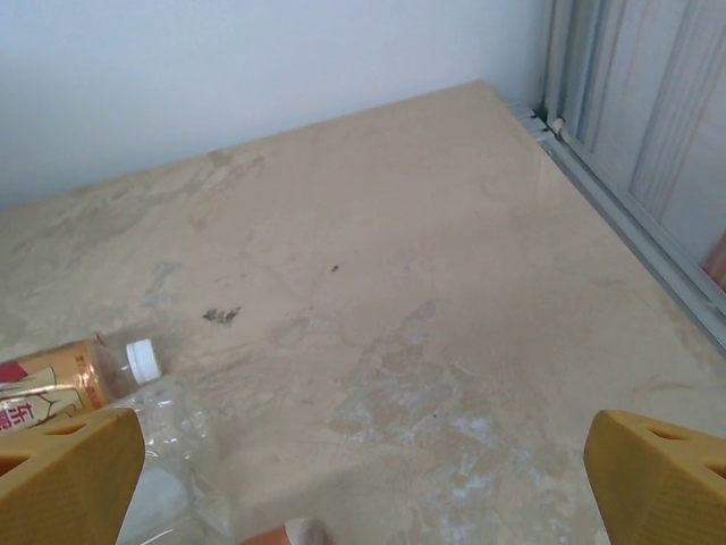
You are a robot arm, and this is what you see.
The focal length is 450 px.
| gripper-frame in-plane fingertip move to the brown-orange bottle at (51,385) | Left 19.7 cm, down 11.8 cm |
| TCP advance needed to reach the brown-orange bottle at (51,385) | 14.6 cm |
